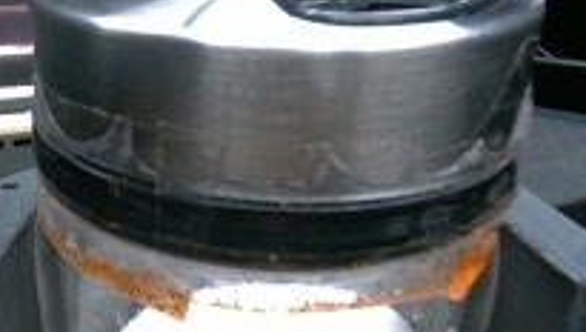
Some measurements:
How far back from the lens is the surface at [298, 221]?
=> I'd estimate 2.4 inches.
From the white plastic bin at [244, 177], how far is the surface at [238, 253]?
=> I can't answer that: there isn't a white plastic bin in the photo.
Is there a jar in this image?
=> Yes.
